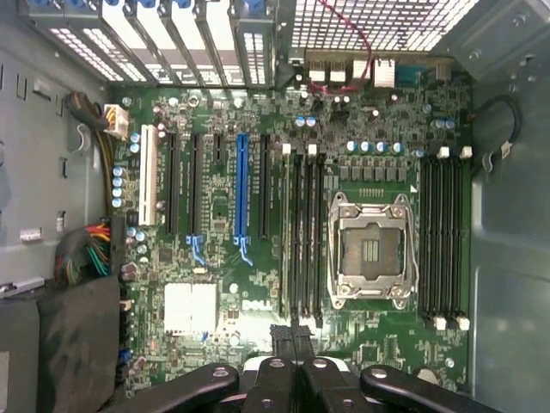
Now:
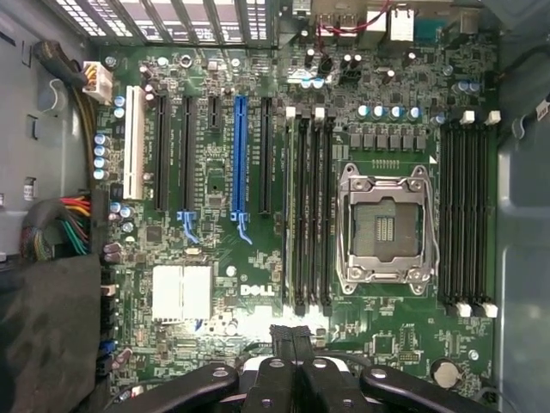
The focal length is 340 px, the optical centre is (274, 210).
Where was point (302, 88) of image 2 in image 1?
[297, 125]
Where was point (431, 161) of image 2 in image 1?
[412, 190]
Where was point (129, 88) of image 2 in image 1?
[143, 126]
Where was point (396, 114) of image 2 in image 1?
[380, 149]
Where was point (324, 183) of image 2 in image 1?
[316, 210]
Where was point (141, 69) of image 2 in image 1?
[154, 109]
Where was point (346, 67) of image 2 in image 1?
[336, 106]
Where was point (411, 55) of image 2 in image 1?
[393, 97]
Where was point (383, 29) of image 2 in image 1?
[368, 77]
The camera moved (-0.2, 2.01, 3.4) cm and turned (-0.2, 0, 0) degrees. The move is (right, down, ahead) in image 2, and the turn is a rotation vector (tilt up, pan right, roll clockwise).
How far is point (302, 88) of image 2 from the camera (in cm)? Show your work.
In image 1: (297, 125)
Lens distortion: small
Without the rotation = (297, 125) rotated by (0.2, 0, 0) degrees = (297, 124)
Disparity in y = 124 − 88 = 36 px
Pixels from centre = 124 − 210 = -86 px
Depth = (focal length × move down − pixels from centre × move ahead) ÷ disparity = (340 × 2.01 − (-86) × 3.4) ÷ 36 = (683.4 − (-292.4)) ÷ 36 = 975.8 ÷ 36 = 27.1 cm
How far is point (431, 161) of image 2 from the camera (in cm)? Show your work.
In image 1: (412, 190)
Lens distortion: small
Without the rotation = (412, 190) rotated by (0.2, 0, 0) degrees = (412, 189)
Disparity in y = 189 − 161 = 28 px
Pixels from centre = 189 − 210 = -21 px
Depth = (focal length × move down − pixels from centre × move ahead) ÷ disparity = (340 × 2.01 − (-21) × 3.4) ÷ 28 = (683.4 − (-71.4)) ÷ 28 = 754.8 ÷ 28 = 27.0 cm
